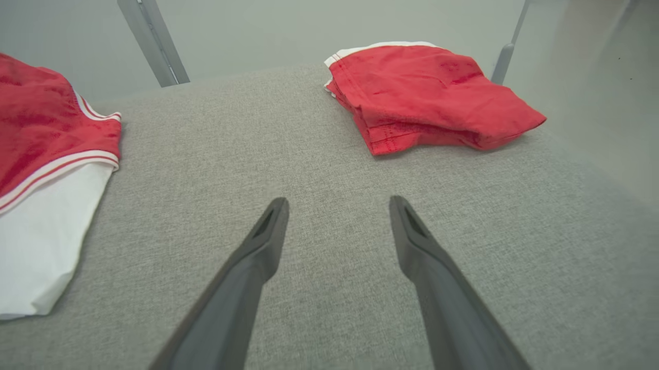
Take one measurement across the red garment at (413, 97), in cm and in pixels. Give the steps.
Actual size ≈ 16.8 cm
Edges: (339, 101), (513, 92)
Apparent size = √((513 − 339)² + (101 − 92)²) = 174 px
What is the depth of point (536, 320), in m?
0.13
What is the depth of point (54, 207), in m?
0.18
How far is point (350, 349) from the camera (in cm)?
12.7
